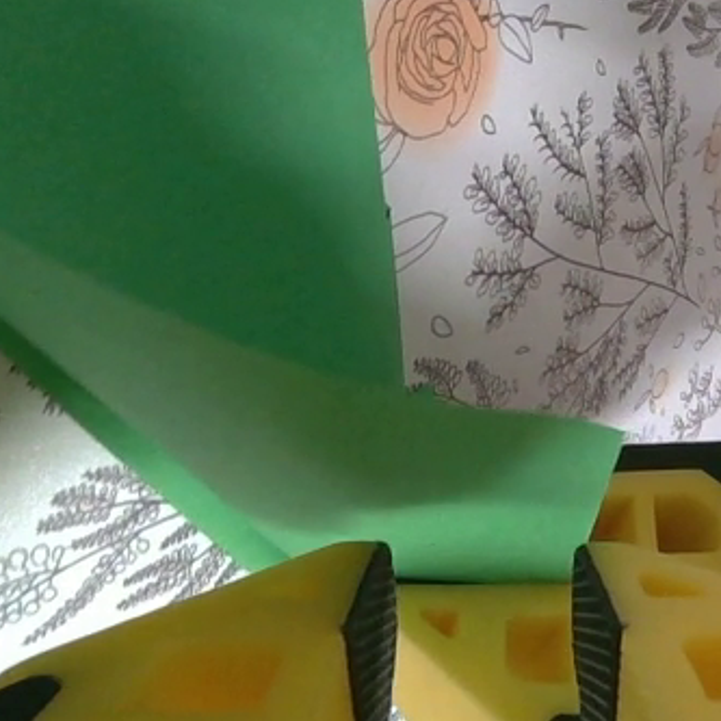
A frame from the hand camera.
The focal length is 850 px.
Q1. how far is the green sheet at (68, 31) in front of gripper along the direction its pointing
Use a full sentence.
A1. The forward offset of the green sheet from the gripper's fingertips along the tool axis is 21mm.

Q2. How far to the left or right of where the gripper is pointing is the green sheet? Use a full sentence.
A2. The sideways correction needed to align the end effector with the green sheet is 44mm to the left.

